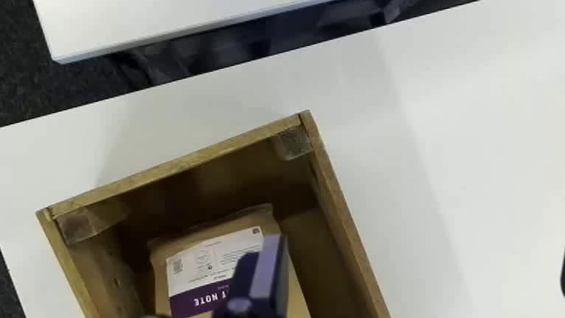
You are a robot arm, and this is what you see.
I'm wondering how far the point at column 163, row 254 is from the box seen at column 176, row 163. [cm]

13.0

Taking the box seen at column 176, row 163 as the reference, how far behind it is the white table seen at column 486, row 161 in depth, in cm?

17.1

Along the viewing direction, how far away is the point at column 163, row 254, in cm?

48.6

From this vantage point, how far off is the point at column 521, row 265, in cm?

57.1

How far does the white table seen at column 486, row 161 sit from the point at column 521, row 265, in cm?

13.1

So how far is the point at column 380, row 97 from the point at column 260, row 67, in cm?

13.4

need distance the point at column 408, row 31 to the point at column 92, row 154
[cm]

35.7

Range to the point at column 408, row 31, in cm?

55.6

